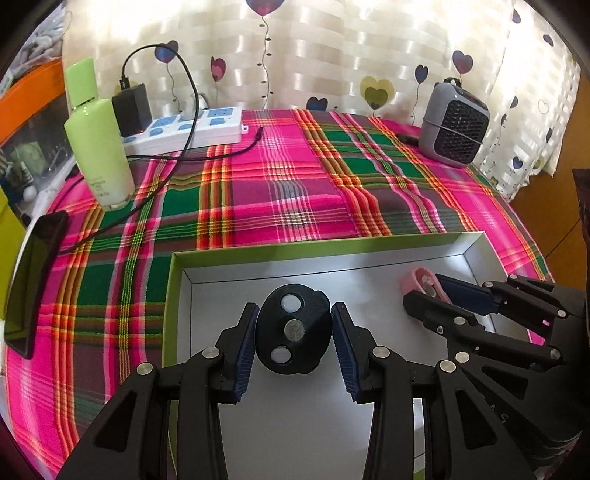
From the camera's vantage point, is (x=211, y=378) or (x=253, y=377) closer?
(x=211, y=378)

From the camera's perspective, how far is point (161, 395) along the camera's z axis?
0.06 m

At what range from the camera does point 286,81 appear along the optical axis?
12.32 inches

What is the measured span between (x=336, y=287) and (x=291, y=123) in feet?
0.85

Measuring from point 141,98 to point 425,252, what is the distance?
0.36 meters

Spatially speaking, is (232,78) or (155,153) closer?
(155,153)

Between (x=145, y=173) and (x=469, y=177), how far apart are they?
0.48 metres

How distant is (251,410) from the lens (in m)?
0.10

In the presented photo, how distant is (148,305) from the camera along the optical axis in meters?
0.13

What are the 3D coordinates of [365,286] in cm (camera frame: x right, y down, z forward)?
(4.9, 2.4, 15.0)

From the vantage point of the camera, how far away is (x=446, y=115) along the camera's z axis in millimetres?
223

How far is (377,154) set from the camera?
10.64 inches

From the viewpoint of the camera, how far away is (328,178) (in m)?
0.22

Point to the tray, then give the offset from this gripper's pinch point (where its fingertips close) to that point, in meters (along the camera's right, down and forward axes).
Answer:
[177,281], offset (-0.064, -0.018, -0.018)

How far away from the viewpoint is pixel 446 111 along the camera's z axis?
0.726 feet

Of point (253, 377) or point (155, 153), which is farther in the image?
point (155, 153)

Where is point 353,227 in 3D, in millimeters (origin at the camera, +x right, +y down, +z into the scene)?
(49, -20, 185)

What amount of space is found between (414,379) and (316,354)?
0.05 m

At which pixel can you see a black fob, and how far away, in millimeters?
(293, 334), 98 millimeters
